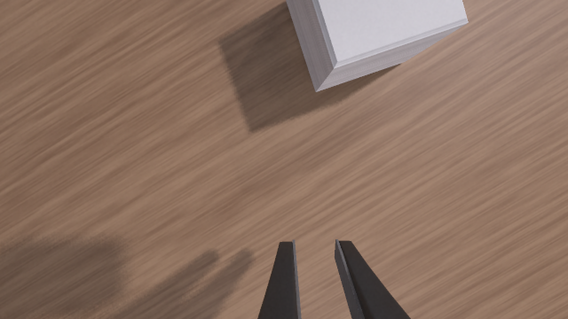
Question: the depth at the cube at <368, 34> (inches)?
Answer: 3.1 inches

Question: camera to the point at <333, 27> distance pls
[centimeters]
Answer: 7.9 centimeters

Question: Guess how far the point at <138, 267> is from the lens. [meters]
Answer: 0.129 meters

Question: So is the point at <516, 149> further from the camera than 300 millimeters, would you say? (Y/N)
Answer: N

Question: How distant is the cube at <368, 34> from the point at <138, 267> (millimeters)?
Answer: 142 millimeters

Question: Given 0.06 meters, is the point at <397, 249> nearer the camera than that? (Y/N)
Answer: N

